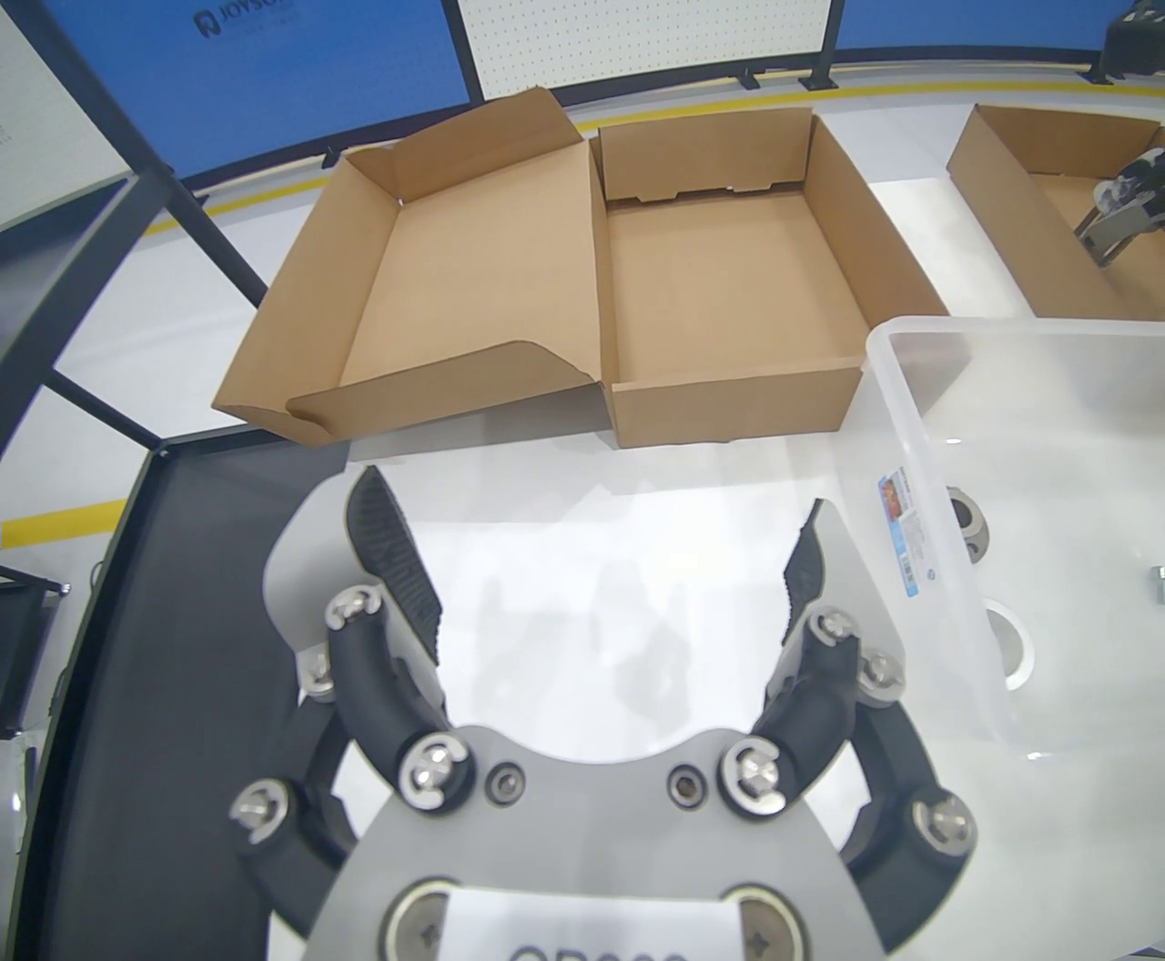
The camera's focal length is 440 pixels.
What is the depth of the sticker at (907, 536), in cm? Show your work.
Actual size ≈ 4.8 cm
Endpoints: (891, 475), (919, 577)
Size in pixels = √((919 − 891)² + (577 − 475)²) = 106 px
Depth = focal length × actual size ÷ size in pixels = 440 × 4.8 ÷ 106 = 19.9 cm
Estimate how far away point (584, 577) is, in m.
0.26
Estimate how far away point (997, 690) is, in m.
0.14
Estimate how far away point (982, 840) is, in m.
0.18
